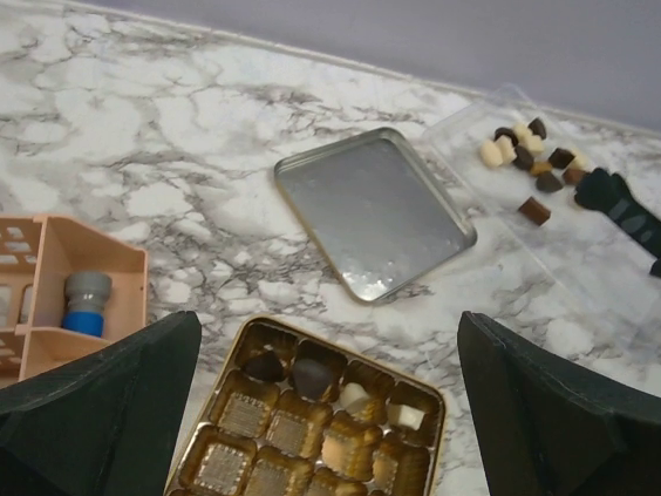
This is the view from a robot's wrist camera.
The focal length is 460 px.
viewer distance to pixel <99, 402> - 9 cm
depth at pixel <164, 93> - 52 cm
lens-to-pixel <561, 461> distance - 8 cm
closer to viewer pixel <199, 316> vs pixel <327, 100> - pixel <199, 316>
sensor-to-pixel <182, 12> distance - 58 cm
pixel <496, 290> depth - 51 cm
